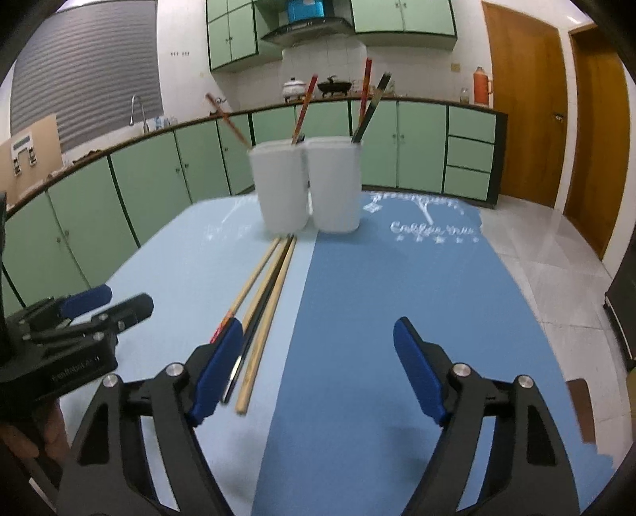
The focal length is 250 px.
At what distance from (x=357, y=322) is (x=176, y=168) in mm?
1635

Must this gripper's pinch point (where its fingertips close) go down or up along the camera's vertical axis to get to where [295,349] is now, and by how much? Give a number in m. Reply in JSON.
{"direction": "down", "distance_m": 0.036}

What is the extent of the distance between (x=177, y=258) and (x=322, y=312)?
0.241 metres

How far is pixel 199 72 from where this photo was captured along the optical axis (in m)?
1.710

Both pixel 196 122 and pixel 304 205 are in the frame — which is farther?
pixel 196 122

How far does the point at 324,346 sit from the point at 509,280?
227 millimetres

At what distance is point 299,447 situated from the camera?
119 millimetres

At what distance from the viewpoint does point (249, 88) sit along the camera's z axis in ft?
7.298

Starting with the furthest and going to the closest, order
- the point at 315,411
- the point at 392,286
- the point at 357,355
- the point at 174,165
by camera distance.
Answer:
the point at 174,165, the point at 392,286, the point at 357,355, the point at 315,411

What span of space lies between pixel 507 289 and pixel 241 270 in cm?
31.2

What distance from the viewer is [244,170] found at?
2.023m

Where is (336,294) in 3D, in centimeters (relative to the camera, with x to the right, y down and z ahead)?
(1.7, 3.4, 23.6)

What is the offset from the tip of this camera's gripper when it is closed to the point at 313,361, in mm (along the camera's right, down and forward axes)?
(-5, 41, 47)

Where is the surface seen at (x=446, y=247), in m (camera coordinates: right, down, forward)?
(0.166, -0.016, 0.285)

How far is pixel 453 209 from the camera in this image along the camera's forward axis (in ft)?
1.237

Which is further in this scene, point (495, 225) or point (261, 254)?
point (495, 225)

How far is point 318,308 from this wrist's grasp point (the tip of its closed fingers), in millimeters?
94

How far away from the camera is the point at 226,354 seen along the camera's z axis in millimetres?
89

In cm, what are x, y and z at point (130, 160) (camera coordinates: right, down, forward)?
(-110.8, -58.3, 102.7)

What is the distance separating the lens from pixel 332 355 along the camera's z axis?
179mm

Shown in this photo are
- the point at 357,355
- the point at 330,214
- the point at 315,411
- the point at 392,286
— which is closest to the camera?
the point at 315,411

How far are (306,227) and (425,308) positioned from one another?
0.690 feet

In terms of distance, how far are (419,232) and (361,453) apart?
0.287m

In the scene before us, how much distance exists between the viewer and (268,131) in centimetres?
193.8

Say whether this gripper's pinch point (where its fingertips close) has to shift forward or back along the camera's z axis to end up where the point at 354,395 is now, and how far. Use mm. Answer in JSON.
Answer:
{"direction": "forward", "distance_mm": 20}

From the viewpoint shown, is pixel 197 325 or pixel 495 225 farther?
pixel 495 225

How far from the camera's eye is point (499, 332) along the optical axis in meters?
0.171
